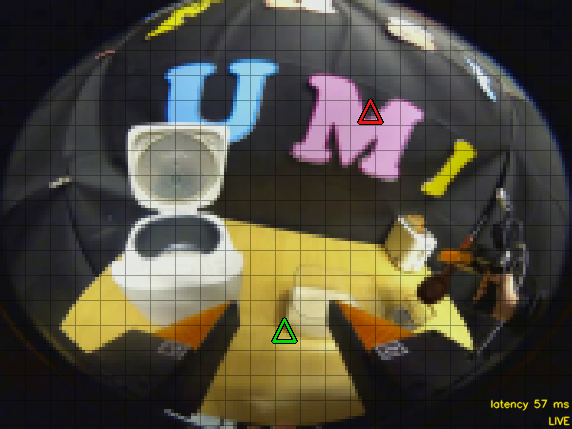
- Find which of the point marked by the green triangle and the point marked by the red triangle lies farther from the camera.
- the point marked by the red triangle
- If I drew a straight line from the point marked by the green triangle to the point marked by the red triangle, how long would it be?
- 647 mm
